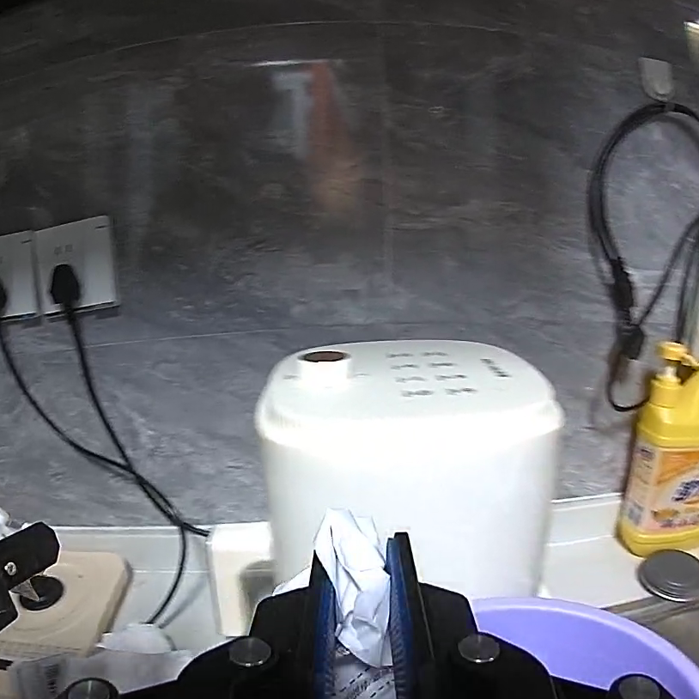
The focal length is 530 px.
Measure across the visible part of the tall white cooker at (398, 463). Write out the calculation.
True span ~ 18.6 cm
Edges: (260, 452), (557, 477)
Apparent span = sqrt((557 - 260)**2 + (477 - 452)**2) = 298 px
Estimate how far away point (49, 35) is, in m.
0.360
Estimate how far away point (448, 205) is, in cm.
45.8
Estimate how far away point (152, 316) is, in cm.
47.4
